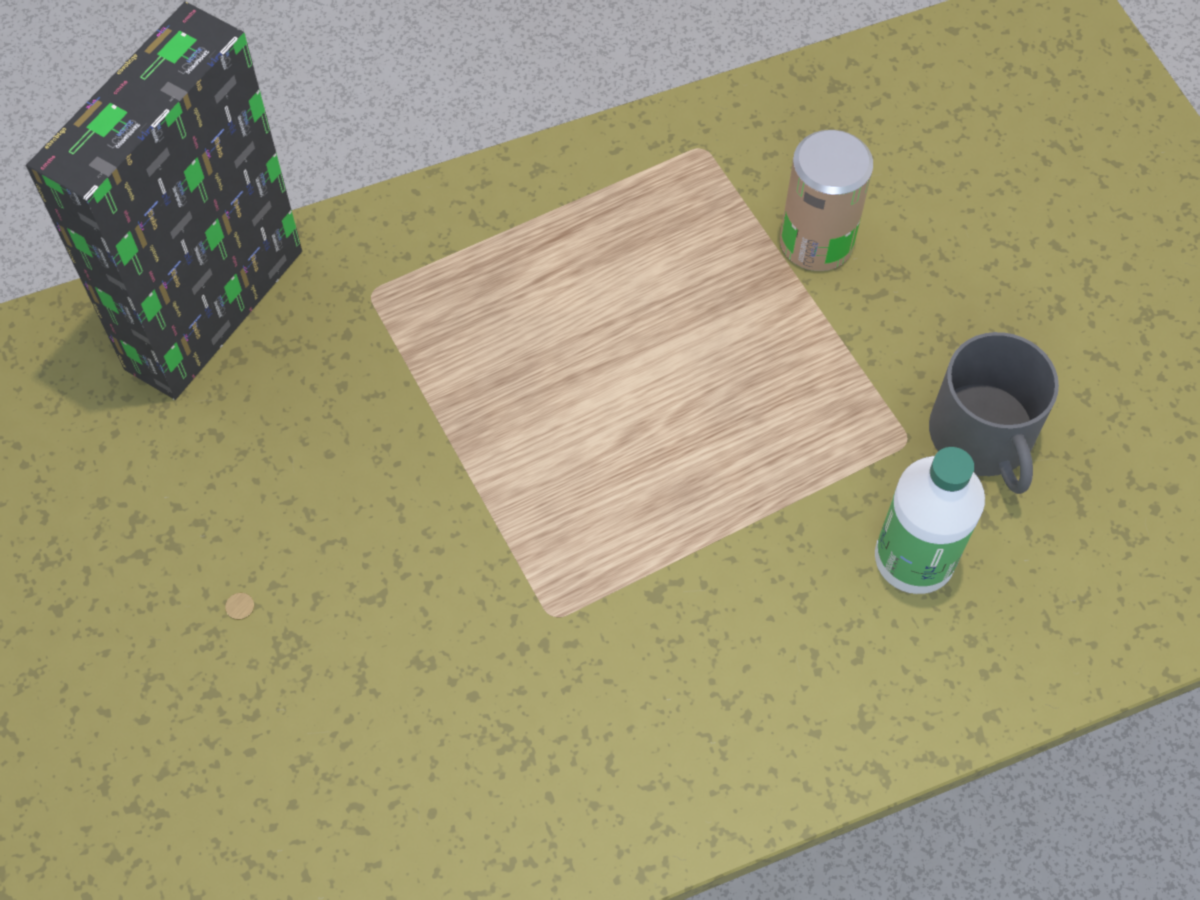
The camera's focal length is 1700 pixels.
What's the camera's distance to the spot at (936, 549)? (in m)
1.29
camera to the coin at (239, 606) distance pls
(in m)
1.35
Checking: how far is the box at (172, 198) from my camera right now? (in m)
1.28
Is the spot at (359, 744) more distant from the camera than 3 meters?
nope
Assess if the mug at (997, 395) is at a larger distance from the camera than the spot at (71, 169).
yep
